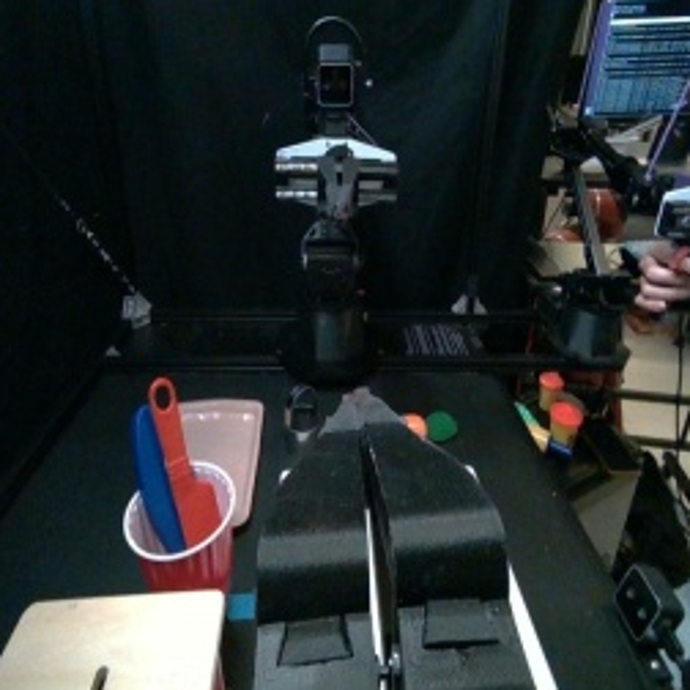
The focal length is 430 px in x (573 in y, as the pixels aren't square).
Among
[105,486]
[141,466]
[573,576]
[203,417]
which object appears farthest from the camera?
[203,417]

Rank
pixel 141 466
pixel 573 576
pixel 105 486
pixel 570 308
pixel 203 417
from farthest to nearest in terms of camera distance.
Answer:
1. pixel 570 308
2. pixel 203 417
3. pixel 105 486
4. pixel 573 576
5. pixel 141 466

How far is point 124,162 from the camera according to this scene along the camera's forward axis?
837 mm

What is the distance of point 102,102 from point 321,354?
0.525 meters

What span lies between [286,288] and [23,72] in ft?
1.675

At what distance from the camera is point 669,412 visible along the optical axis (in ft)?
6.248

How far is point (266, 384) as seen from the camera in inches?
29.23

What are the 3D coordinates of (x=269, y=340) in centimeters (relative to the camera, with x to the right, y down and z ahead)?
(-15.2, -0.6, 87.2)

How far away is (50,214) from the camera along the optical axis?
2.159 ft

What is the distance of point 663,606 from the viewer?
0.397m

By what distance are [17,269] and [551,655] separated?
74.5 centimetres

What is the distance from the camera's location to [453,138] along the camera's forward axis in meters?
0.825

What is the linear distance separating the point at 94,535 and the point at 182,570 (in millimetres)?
223

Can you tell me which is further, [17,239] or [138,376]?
[138,376]

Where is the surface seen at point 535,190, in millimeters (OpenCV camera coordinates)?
(380, -232, 851)

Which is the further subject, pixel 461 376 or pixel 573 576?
pixel 461 376

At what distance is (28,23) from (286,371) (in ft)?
1.754

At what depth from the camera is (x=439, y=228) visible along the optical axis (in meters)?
0.888

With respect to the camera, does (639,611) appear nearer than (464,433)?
Yes

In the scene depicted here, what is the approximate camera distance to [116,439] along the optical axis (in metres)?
0.633

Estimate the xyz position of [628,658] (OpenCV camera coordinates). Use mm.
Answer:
(277, 230, 411)

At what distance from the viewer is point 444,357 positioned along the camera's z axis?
31.42 inches

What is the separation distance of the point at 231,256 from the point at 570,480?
78.2 cm
